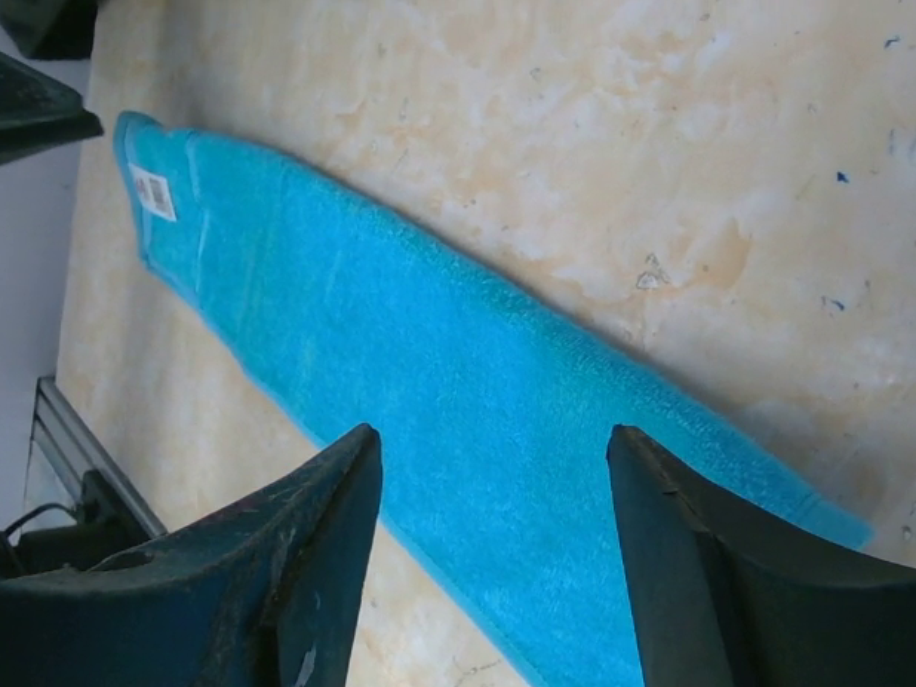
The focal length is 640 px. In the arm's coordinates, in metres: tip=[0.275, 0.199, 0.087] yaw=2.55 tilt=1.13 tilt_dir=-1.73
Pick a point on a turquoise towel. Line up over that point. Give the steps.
Turquoise towel: at (383, 336)
Where the gripper would land: (658, 430)
Offset right in the image ≈ -0.131 m
Offset up in the image ≈ 0.039 m
Image right, in the arm's axes = (cos(yaw), sin(yaw)) = (cos(2.55), sin(2.55)) = (-0.830, 0.558)
Image up, in the arm's axes = (-sin(yaw), cos(yaw)) = (-0.558, -0.830)
Move = offset right * image right + offset up * image up = -0.131 * (-0.830, 0.558) + 0.039 * (-0.558, -0.830) = (0.087, -0.105) m
Target = tip + move = (0.275, 0.199) + (0.087, -0.105) = (0.362, 0.094) m
Length of the move = sqrt(0.087^2 + (-0.105)^2) = 0.136 m
Lined up to begin with (within 0.02 m)? 0.136 >= 0.02, so no
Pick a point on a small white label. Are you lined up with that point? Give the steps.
Small white label: at (151, 184)
Where the gripper would land: (658, 430)
Offset right in the image ≈ -0.349 m
Offset up in the image ≈ 0.154 m
Image right, in the arm's axes = (cos(yaw), sin(yaw)) = (cos(2.55), sin(2.55)) = (-0.830, 0.558)
Image up, in the arm's axes = (-sin(yaw), cos(yaw)) = (-0.558, -0.830)
Move = offset right * image right + offset up * image up = -0.349 * (-0.830, 0.558) + 0.154 * (-0.558, -0.830) = (0.204, -0.323) m
Target = tip + move = (0.275, 0.199) + (0.204, -0.323) = (0.479, -0.124) m
Length of the move = sqrt(0.204^2 + (-0.323)^2) = 0.382 m
Lined up (within 0.02 m)? 0.382 >= 0.02, so no
